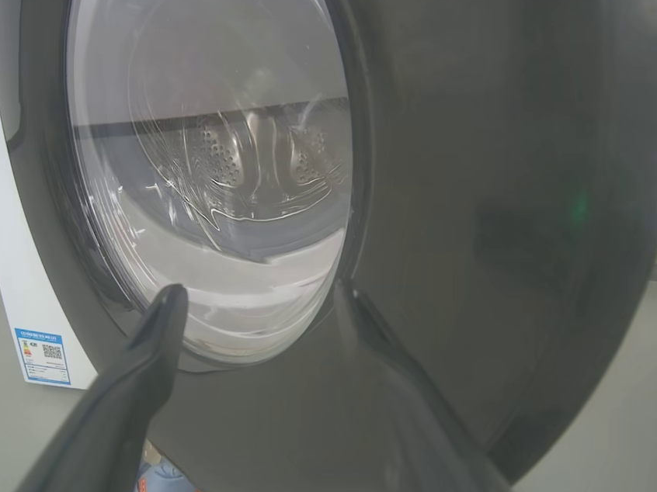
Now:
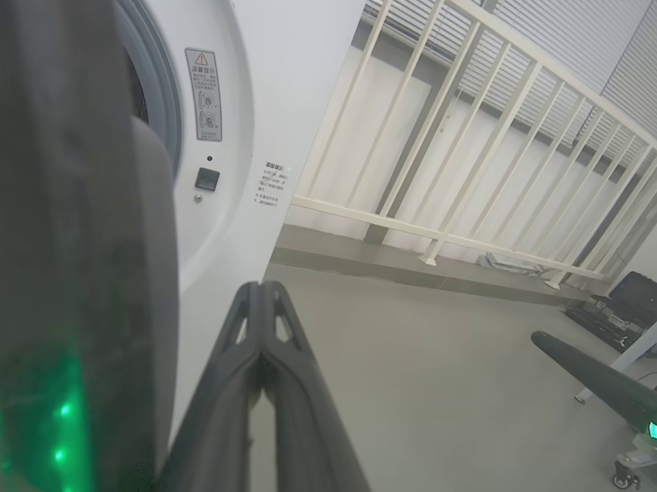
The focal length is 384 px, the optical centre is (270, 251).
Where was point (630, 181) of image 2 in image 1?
out of view
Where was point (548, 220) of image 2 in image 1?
out of view
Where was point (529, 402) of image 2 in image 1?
out of view
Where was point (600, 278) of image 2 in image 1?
out of view
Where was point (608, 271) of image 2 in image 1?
out of view
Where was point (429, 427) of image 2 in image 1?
[654, 439]
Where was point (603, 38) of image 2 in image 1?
out of view
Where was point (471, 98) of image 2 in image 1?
out of view
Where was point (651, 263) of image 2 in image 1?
out of view
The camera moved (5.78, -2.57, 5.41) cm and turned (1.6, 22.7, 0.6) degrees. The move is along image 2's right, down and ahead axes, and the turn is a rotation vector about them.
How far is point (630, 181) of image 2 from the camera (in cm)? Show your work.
Match in image 1: out of view, so can't triangulate
Depth ≈ 196.4 cm
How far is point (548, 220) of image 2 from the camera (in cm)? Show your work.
Match in image 1: out of view, so can't triangulate
Depth ≈ 190.4 cm
